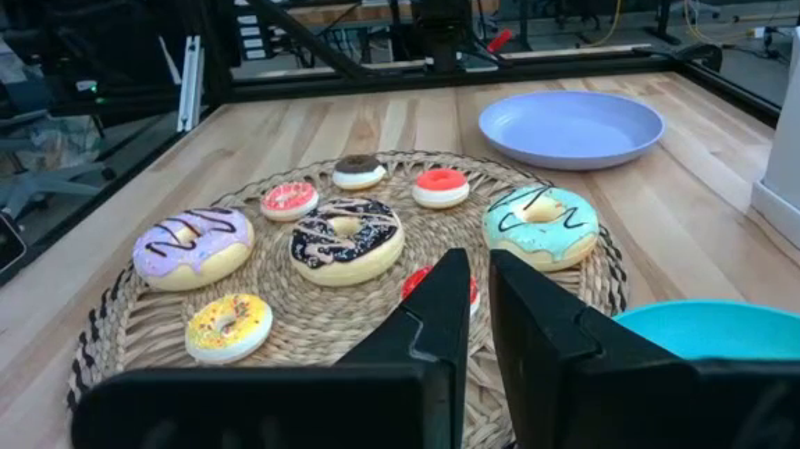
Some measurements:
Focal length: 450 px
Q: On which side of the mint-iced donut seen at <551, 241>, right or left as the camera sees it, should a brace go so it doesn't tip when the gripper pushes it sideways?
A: right
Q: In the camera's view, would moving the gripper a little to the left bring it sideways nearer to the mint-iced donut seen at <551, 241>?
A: no
